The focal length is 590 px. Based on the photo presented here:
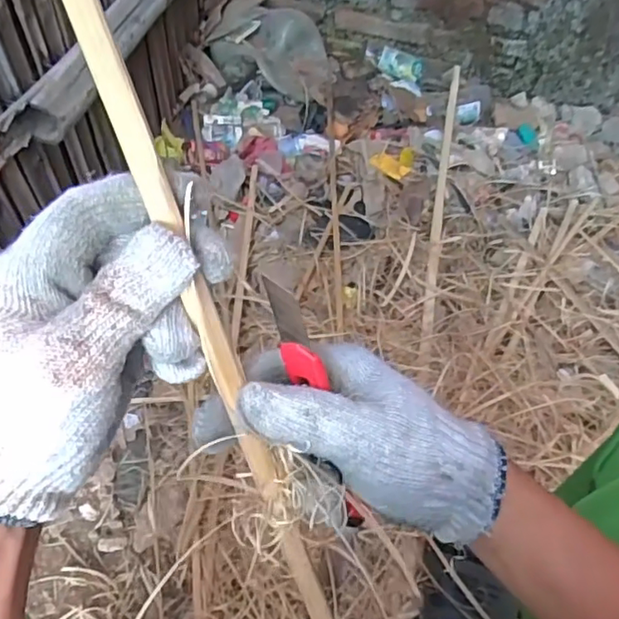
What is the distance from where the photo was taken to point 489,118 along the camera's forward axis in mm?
1310

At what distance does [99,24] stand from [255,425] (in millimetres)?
179

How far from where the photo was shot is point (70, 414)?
231 millimetres

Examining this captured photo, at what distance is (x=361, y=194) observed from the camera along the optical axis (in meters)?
1.093

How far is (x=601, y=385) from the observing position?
861mm

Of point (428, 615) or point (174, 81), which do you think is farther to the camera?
point (174, 81)

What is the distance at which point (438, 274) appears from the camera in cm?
101.7

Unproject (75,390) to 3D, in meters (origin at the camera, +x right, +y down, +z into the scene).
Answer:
(-0.092, 0.032, 0.229)

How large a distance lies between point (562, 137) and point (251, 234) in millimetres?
788

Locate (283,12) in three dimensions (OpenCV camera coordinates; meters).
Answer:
(-0.056, -0.642, 1.268)

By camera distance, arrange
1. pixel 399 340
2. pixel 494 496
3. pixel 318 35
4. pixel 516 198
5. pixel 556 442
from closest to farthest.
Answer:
pixel 494 496 < pixel 556 442 < pixel 399 340 < pixel 516 198 < pixel 318 35

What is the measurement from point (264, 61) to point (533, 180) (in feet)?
1.987

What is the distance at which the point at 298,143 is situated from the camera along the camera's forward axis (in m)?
1.179

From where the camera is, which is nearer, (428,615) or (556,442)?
(428,615)

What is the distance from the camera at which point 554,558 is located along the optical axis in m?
0.289

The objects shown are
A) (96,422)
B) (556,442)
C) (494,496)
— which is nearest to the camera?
(96,422)

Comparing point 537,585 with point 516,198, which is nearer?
point 537,585

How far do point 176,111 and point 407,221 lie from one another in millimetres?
534

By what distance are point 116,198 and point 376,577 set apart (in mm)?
644

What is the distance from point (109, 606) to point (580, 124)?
4.298 ft

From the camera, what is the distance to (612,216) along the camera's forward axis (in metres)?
1.169

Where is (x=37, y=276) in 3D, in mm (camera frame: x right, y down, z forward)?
(-112, -14, 243)

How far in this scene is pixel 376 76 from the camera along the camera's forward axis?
52.23 inches
